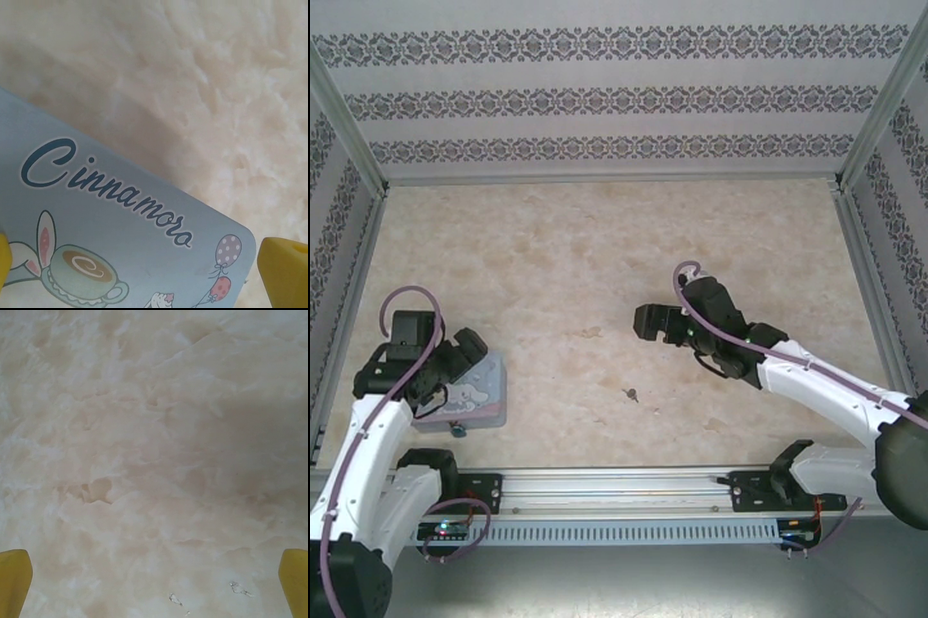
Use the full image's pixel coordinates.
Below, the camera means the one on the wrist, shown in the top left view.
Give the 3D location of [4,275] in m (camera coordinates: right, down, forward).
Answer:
(-0.056, 0.046, 0.089)

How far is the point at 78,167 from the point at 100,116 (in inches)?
3.06

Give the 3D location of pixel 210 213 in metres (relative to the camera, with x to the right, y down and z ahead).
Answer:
(0.027, 0.029, 0.124)

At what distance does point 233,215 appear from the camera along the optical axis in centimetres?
22.8

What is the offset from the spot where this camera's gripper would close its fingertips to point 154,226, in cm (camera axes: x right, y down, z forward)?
(0.8, -0.1, 2.6)

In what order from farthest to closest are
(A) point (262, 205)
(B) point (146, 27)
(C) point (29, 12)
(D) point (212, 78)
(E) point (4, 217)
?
1. (A) point (262, 205)
2. (D) point (212, 78)
3. (B) point (146, 27)
4. (C) point (29, 12)
5. (E) point (4, 217)

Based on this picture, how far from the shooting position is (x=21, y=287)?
94 mm

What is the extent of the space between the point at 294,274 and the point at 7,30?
0.609 feet

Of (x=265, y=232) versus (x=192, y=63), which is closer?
(x=192, y=63)

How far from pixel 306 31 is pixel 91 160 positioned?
257mm

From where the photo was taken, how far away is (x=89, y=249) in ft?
0.351

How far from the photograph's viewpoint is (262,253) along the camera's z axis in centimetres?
9.7

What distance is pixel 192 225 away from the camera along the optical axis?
0.408 ft

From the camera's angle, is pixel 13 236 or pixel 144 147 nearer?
pixel 13 236

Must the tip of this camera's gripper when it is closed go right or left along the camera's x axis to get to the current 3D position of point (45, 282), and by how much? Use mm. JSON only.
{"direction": "left", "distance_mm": 37}

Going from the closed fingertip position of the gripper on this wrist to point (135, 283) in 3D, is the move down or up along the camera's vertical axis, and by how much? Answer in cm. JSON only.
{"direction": "down", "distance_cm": 2.6}

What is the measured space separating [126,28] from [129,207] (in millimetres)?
131

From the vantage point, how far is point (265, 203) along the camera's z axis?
0.799ft

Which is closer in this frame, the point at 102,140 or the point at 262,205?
the point at 102,140

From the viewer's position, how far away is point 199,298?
13.4cm

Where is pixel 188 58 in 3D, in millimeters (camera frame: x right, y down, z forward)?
(27, -75, 201)

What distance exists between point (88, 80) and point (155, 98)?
0.051 m

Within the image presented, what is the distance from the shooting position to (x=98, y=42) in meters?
0.170

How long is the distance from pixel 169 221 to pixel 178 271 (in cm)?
2.8

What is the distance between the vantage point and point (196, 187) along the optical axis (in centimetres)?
21.0

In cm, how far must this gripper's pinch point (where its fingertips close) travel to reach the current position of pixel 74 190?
3.4

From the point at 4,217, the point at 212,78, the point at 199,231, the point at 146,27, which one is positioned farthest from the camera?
the point at 212,78
